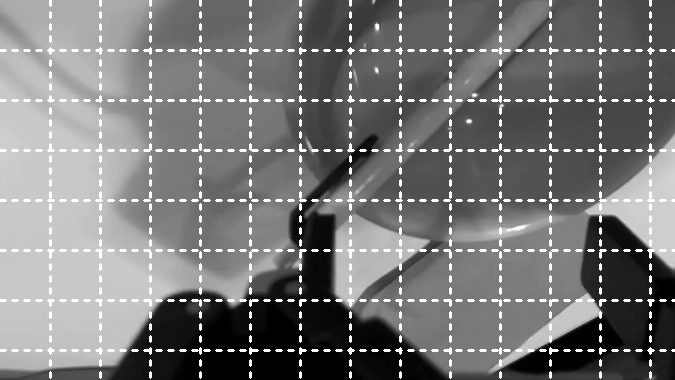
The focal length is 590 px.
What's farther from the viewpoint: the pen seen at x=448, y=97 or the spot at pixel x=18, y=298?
The spot at pixel x=18, y=298.
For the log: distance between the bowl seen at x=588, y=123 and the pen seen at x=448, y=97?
5.2 cm.
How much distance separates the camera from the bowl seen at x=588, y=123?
21.2 cm.
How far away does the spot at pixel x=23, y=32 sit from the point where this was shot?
22.1 cm.
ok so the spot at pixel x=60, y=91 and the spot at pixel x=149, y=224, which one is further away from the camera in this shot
The spot at pixel x=149, y=224.
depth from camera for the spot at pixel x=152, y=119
24.7 cm.
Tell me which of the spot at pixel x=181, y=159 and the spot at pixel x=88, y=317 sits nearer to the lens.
The spot at pixel x=181, y=159.
